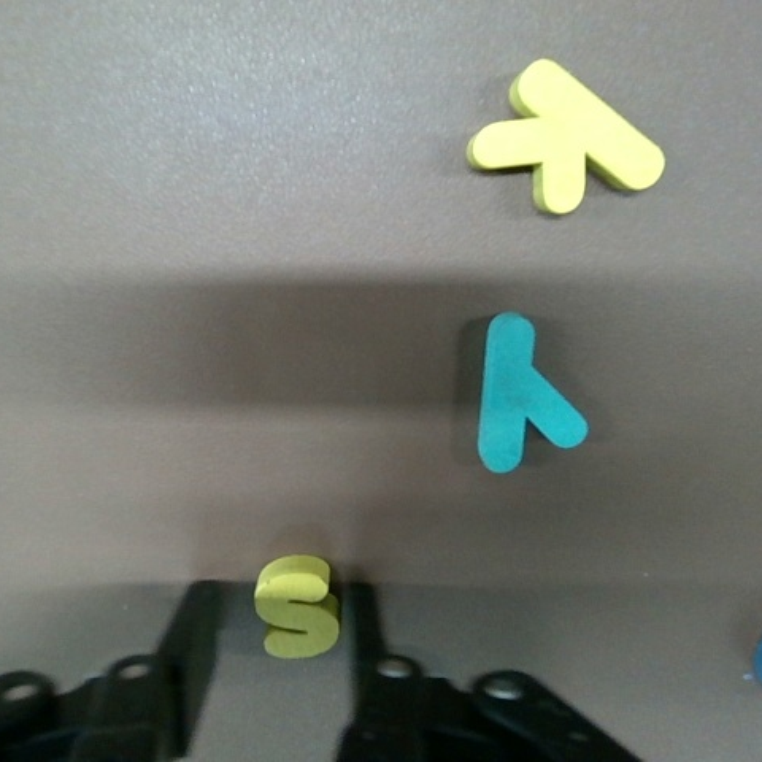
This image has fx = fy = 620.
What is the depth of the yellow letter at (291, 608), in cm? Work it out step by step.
Physical span: about 1.9 cm
Endpoints: (259, 616), (334, 598)
Span in pixels = sqrt((334 - 259)^2 + (616 - 598)^2) = 77 px
Depth = focal length * physical span / span in pixels = 620 * 1.9 / 77 = 15.3 cm
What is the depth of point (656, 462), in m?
0.14
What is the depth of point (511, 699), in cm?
10.5
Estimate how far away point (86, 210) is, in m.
0.13
